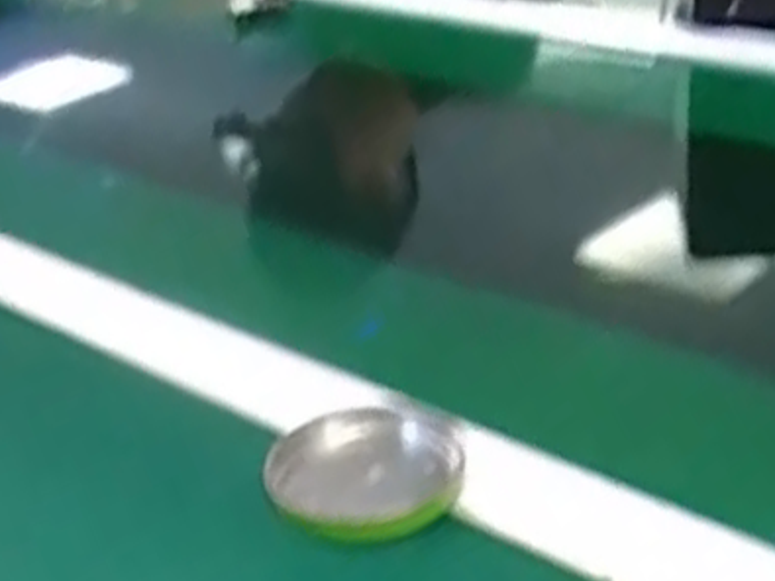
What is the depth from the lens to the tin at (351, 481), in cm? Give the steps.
Edges: (261, 472), (465, 472)
True span across the line of sight ≈ 7.1 cm
Apparent span = 465 - 261 = 204 px
Focal length ≈ 1300 px
Distance = focal length · true span / apparent span = 1300 · 7.1 / 204 = 45.2 cm
